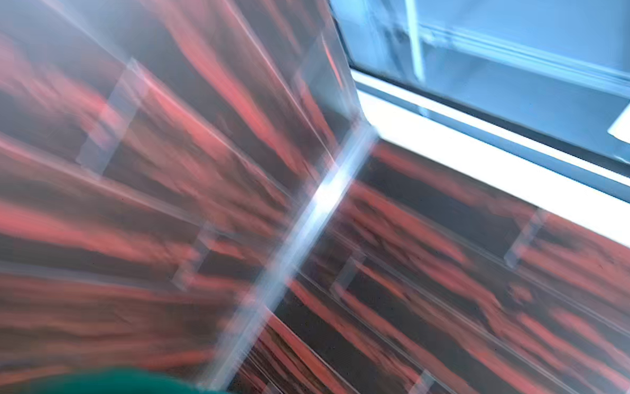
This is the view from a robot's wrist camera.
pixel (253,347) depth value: 84.2cm
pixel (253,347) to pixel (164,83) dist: 64.5cm
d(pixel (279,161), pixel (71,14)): 43.1cm
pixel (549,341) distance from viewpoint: 73.4cm
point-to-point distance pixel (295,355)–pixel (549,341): 50.3cm
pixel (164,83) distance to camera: 40.6cm
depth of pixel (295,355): 82.1cm
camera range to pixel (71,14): 29.8cm
